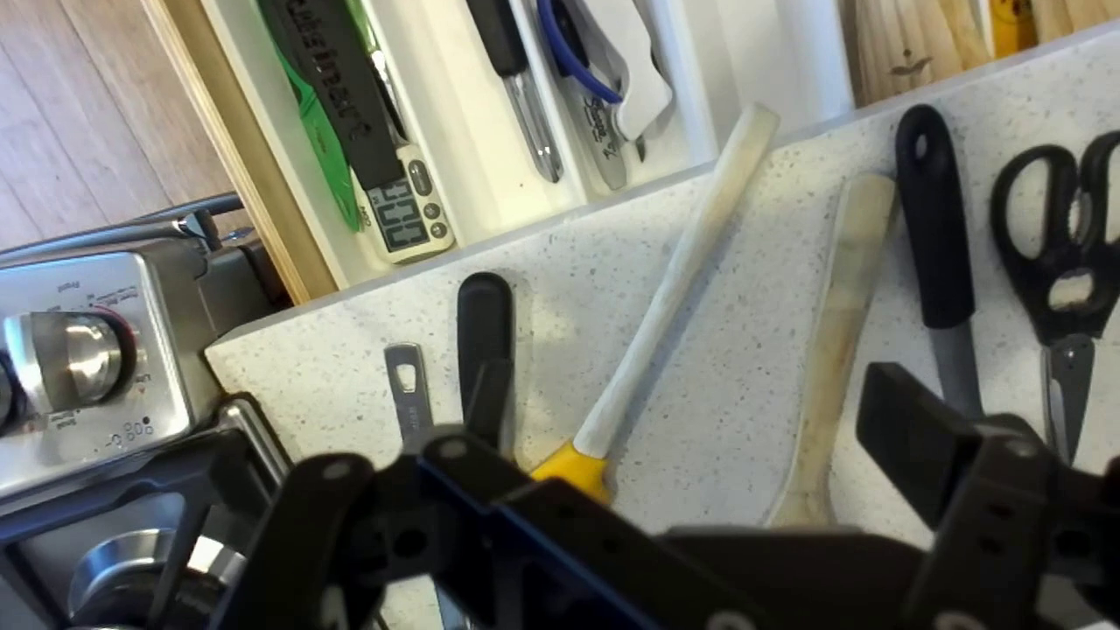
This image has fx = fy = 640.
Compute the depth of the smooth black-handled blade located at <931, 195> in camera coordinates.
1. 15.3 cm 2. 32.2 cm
2.
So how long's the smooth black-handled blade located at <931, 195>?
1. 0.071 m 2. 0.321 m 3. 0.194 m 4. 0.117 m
4.
